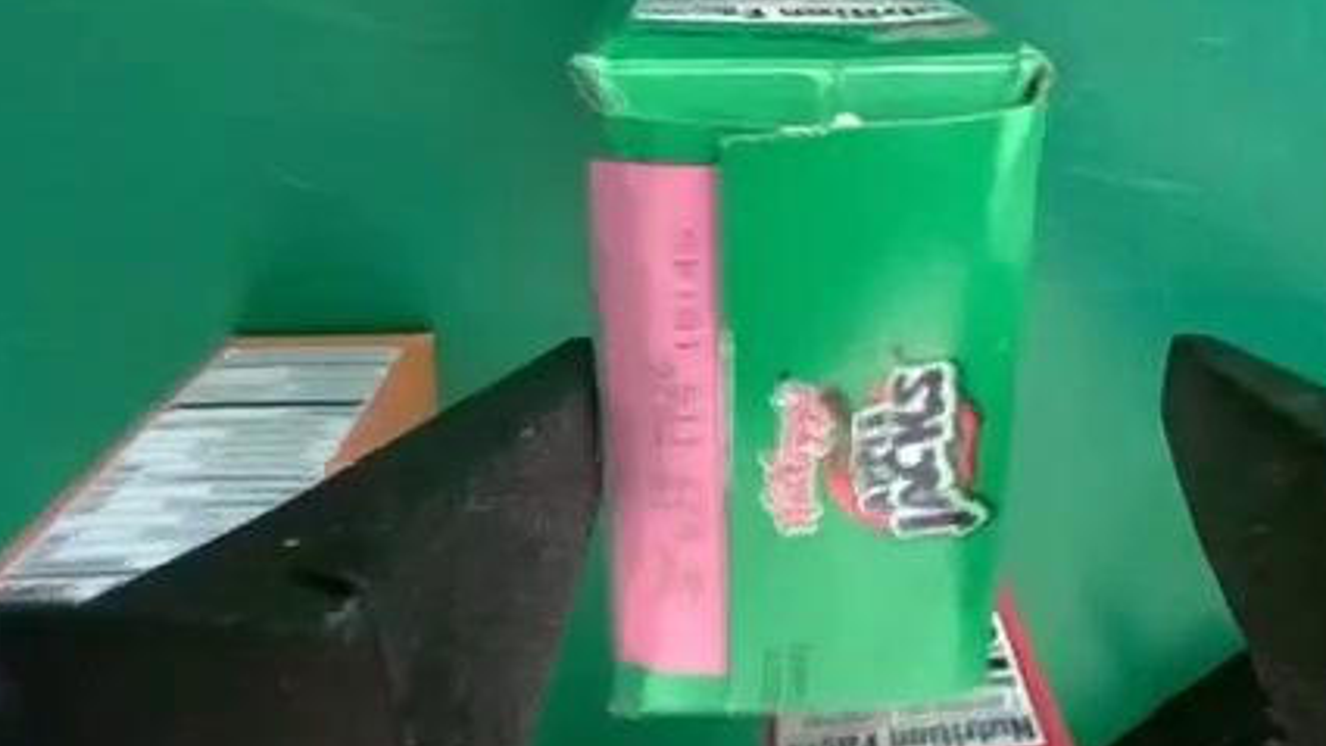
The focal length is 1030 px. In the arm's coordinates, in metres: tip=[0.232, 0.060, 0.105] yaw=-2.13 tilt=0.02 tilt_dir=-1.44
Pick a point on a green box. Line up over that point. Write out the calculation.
Green box: at (809, 382)
Spot straight below the gripper: (916, 399)
Offset right in the image: about -0.011 m
Offset up in the image: about 0.007 m
Image right, in the arm's axes = (cos(yaw), sin(yaw)) = (cos(-2.13), sin(-2.13)) = (-0.531, -0.848)
Image up, in the arm's axes = (-sin(yaw), cos(yaw)) = (0.848, -0.531)
Move = offset right * image right + offset up * image up = -0.011 * (-0.531, -0.848) + 0.007 * (0.848, -0.531) = (0.012, 0.006) m
Goal = tip + move = (0.232, 0.060) + (0.012, 0.006) = (0.244, 0.066) m
Distance to move = sqrt(0.012^2 + 0.006^2) = 0.013 m
Lined up before the move (within 0.02 m)? 0.013 < 0.02, so yes
